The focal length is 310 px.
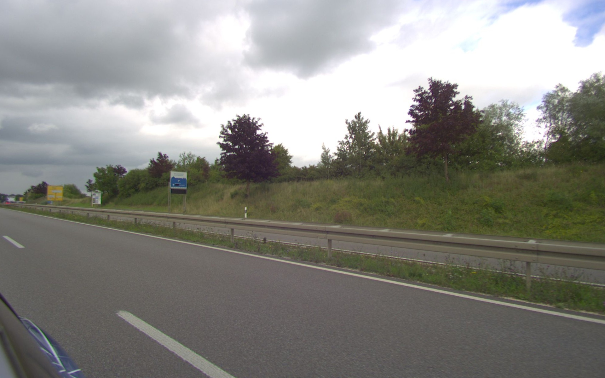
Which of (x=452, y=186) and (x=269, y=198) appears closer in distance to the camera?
(x=452, y=186)

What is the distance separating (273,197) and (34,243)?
75.3ft

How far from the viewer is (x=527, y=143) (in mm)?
24132

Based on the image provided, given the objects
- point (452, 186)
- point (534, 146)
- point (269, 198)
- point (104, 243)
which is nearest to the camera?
point (104, 243)

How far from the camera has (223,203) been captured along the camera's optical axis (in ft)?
128

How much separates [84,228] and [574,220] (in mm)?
23706

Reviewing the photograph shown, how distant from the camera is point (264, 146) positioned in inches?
1345

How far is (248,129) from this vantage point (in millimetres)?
34992

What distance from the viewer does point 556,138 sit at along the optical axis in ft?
77.6

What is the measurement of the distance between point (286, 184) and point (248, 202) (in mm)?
7085

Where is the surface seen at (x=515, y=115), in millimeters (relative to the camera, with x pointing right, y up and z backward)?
(18581, 6010, -26826)

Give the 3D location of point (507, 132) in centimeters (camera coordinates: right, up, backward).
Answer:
(1668, 426, -2501)

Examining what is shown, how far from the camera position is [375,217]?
21.9m

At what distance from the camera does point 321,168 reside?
36321 mm

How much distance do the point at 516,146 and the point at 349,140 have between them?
16565 mm

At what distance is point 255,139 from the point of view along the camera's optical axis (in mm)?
34668

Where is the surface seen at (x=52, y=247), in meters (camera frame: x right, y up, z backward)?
(-7.36, -1.73, -9.44)

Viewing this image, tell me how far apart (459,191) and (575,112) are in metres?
10.2

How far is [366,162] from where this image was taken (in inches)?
1290

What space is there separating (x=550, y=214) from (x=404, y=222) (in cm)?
730

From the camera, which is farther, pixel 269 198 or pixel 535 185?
pixel 269 198

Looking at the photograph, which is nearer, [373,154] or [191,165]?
[373,154]

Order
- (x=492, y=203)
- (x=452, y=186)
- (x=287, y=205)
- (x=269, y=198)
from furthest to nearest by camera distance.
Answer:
(x=269, y=198)
(x=287, y=205)
(x=452, y=186)
(x=492, y=203)
